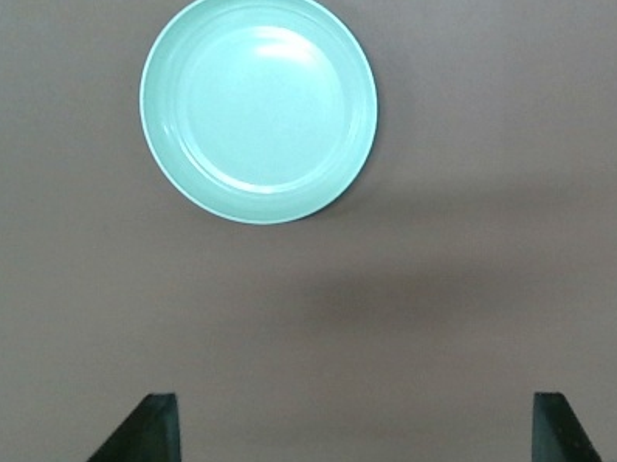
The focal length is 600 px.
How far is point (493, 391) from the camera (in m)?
0.566
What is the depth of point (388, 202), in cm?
53.7
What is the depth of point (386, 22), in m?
0.511
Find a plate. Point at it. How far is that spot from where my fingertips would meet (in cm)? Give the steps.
Where the fingertips would meet: at (357, 406), depth ≈ 16.4 cm
Plate: at (258, 93), depth ≈ 51.5 cm
Forward = object depth − fingertip depth = 51.5 − 16.4 = 35.1 cm
Right of the fingertips ≈ -10.7 cm
Down from the fingertips ≈ -13.5 cm
Distance = √(forward² + right² + down²) = √(35.1² + (-10.7)² + (-13.5)²) = 39.1 cm
